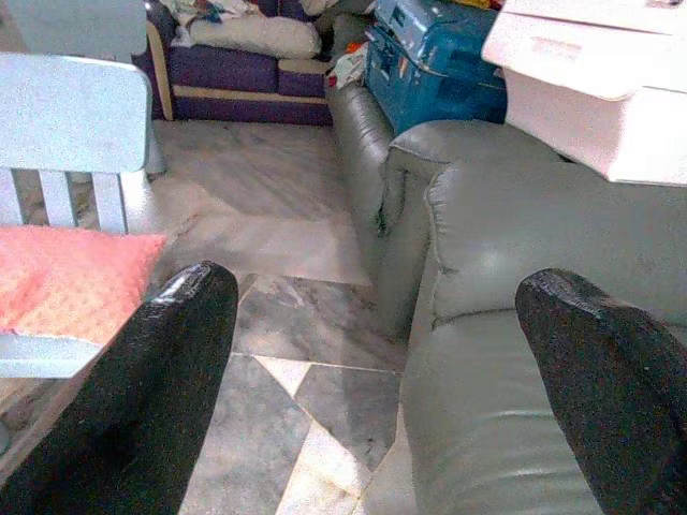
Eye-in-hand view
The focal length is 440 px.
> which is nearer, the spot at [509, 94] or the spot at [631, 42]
spot at [631, 42]
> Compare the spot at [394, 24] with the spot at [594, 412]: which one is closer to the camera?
spot at [594, 412]
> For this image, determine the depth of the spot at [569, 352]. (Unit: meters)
0.082
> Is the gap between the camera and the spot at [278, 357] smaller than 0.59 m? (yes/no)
no
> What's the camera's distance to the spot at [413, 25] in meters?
0.941
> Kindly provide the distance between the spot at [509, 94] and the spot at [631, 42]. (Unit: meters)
0.280
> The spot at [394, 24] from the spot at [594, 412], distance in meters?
1.179
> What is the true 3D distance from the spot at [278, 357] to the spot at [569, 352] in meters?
1.013
